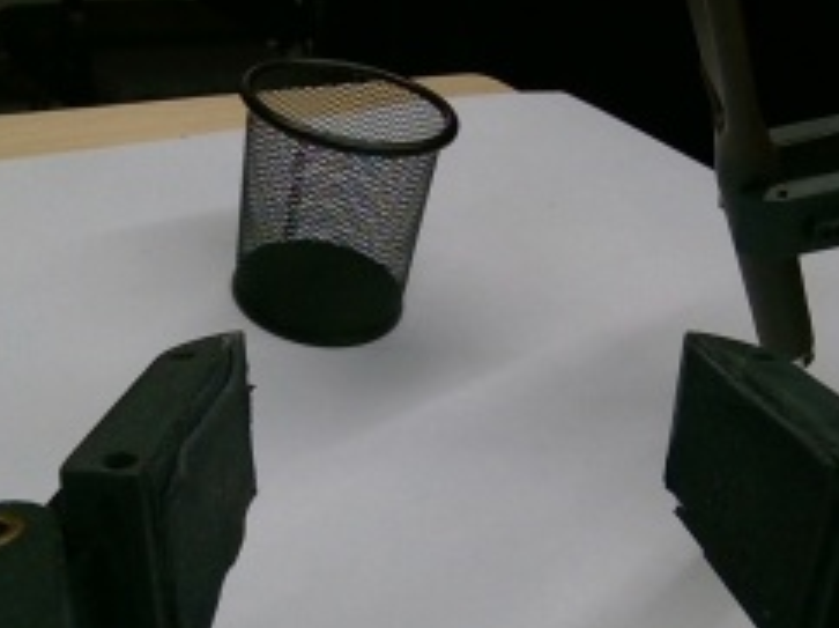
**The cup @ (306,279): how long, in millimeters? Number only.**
127

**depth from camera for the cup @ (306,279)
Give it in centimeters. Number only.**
32.0

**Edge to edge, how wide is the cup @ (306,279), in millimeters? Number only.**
75

